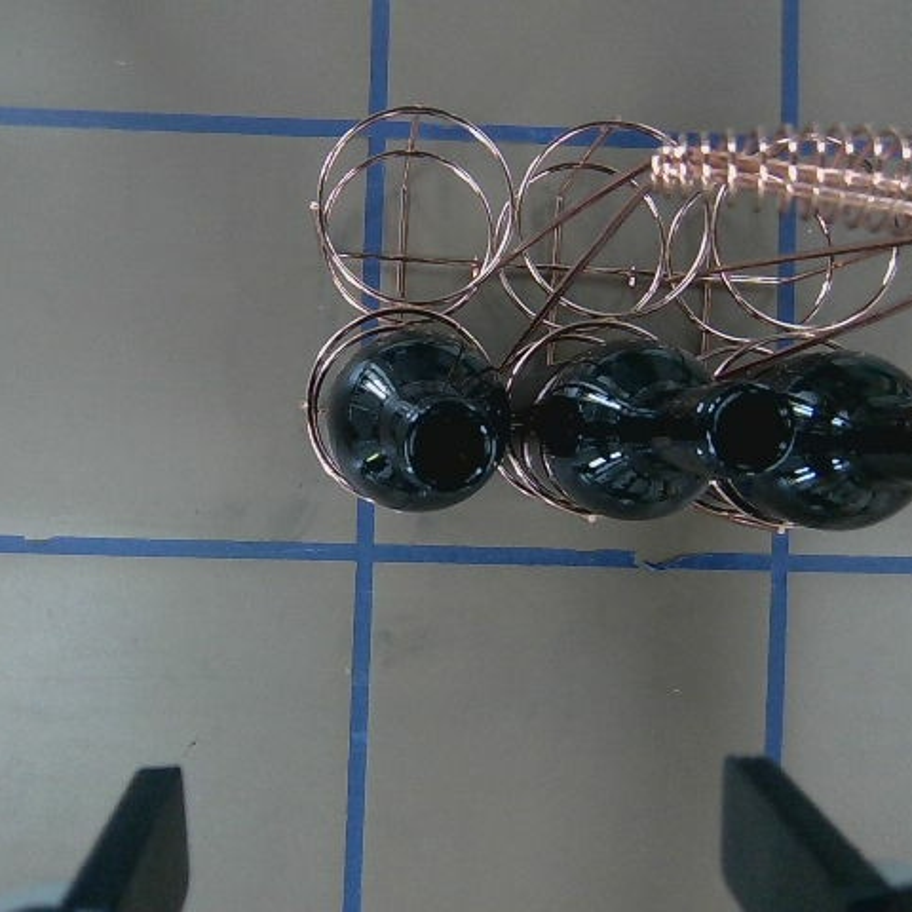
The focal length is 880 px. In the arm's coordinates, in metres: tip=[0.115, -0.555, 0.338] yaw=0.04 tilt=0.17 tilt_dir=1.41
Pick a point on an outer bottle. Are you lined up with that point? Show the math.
Outer bottle: pixel (629, 422)
Where the gripper would land: (386, 591)
Offset right in the picture: about 0.083 m
Offset up in the picture: about 0.077 m
Picture right, in the arm's axes = (cos(yaw), sin(yaw)) = (cos(0.04), sin(0.04)) = (0.999, 0.040)
Picture up, in the arm's axes = (-sin(yaw), cos(yaw)) = (-0.040, 0.999)
Move = offset right * picture right + offset up * picture up = 0.083 * (0.999, 0.040) + 0.077 * (-0.040, 0.999) = (0.080, 0.080) m
Target = tip + move = (0.115, -0.555) + (0.080, 0.080) = (0.195, -0.475) m
Distance to move = sqrt(0.080^2 + 0.080^2) = 0.113 m
Lined up (within 0.02 m)? 0.113 >= 0.02, so no
